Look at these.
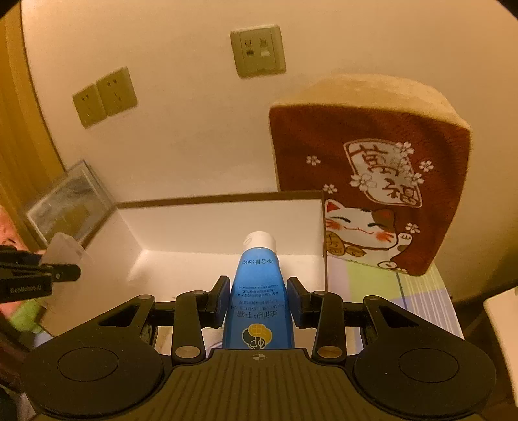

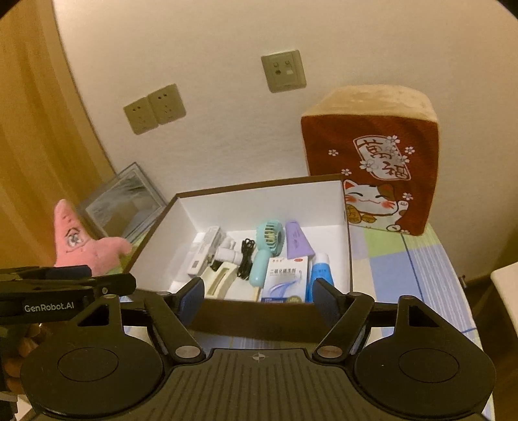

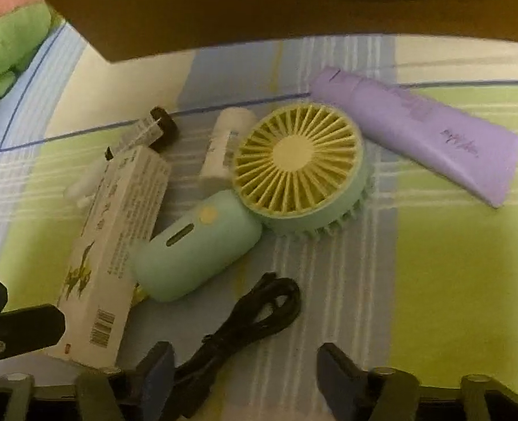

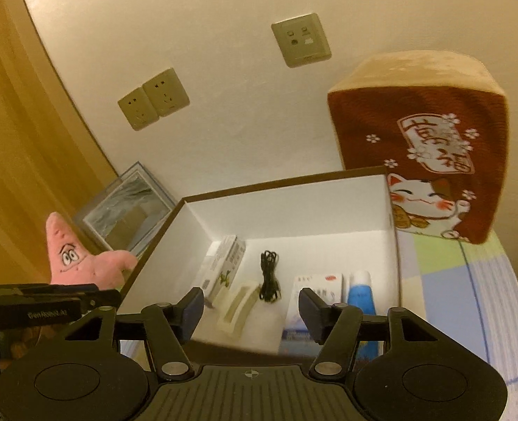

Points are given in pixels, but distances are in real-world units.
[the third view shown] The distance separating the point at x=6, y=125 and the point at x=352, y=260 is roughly thirty-eight centimetres.
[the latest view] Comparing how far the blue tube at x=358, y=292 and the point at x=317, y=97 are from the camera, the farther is the point at x=317, y=97.
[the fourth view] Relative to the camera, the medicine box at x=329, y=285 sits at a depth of thirty centimetres.
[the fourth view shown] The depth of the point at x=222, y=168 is fifty-nine centimetres.
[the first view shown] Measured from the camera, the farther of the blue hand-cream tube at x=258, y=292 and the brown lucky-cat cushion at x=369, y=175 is the brown lucky-cat cushion.
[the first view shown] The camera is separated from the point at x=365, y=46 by thirty-one centimetres.
